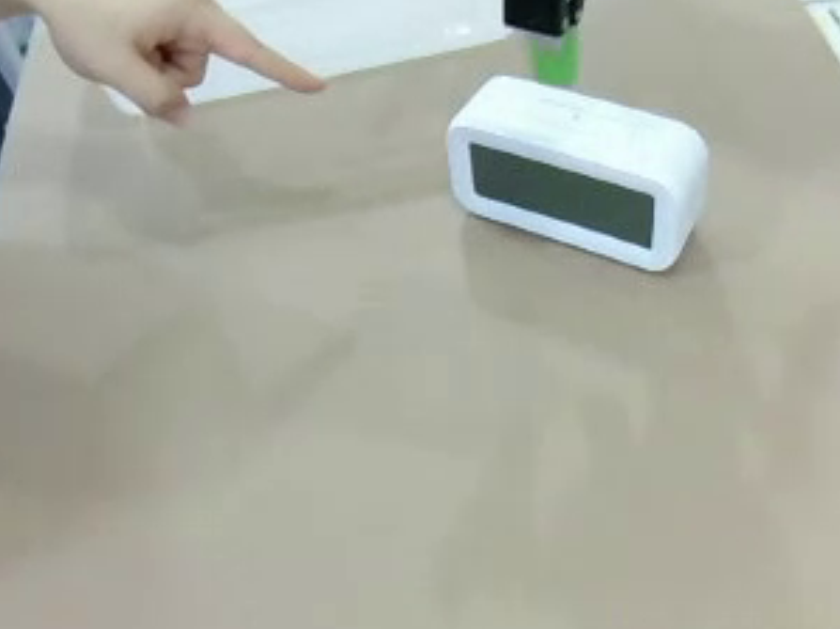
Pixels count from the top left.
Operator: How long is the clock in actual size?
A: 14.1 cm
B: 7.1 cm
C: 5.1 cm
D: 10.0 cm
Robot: A
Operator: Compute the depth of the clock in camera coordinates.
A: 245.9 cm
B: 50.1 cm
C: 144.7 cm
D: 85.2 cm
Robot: B
